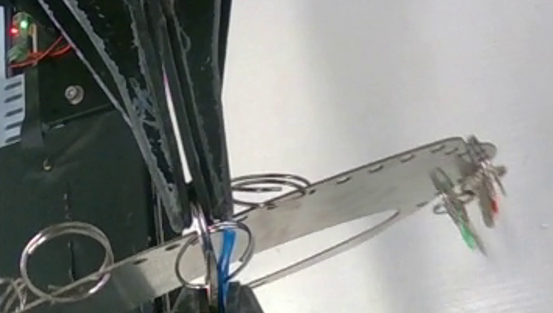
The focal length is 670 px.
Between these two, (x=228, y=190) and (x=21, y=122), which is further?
(x=21, y=122)

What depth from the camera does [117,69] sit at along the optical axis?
13.7cm

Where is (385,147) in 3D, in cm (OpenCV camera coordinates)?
(6.3, -0.5, 40.6)

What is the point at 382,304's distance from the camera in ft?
1.248

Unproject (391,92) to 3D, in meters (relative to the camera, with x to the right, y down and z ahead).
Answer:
(0.068, -0.037, 0.415)

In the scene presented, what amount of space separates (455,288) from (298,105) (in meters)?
0.149

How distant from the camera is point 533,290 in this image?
14.05 inches

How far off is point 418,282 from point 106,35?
284mm

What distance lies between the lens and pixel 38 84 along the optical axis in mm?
507

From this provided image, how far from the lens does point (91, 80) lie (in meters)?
0.487

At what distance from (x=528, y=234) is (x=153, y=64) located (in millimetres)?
284

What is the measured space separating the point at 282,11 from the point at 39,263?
0.245m

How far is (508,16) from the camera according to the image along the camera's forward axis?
15.91 inches

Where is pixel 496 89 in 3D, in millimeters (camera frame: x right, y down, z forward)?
(123, -37, 394)

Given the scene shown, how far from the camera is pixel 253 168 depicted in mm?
432

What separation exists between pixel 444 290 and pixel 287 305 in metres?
0.091

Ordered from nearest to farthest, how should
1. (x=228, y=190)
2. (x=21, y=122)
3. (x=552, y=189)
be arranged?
1. (x=228, y=190)
2. (x=552, y=189)
3. (x=21, y=122)

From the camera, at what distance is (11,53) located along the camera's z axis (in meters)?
0.524

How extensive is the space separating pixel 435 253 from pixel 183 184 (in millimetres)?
258

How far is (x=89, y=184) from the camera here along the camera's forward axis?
47.1cm

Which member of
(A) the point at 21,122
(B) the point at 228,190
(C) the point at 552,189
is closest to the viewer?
(B) the point at 228,190
